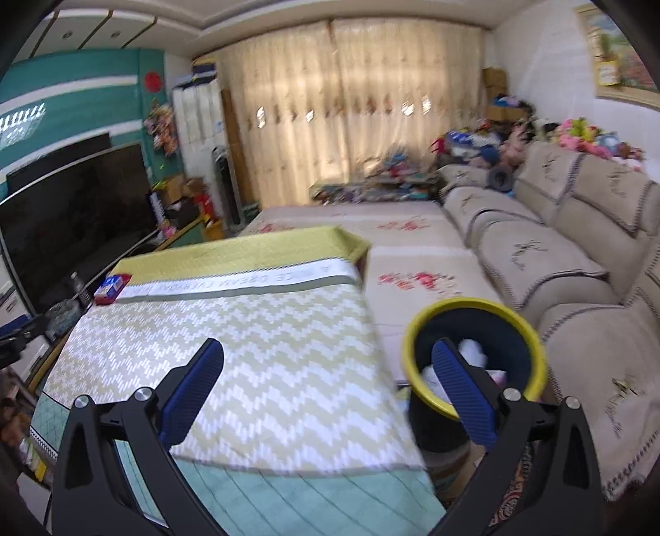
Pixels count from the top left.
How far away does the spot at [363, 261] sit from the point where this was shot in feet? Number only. 2.1
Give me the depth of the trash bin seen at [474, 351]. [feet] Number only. 1.3
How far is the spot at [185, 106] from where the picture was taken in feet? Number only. 6.2
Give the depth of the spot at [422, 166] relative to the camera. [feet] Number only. 8.2
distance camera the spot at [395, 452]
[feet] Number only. 0.6
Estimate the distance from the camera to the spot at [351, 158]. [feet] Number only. 8.9
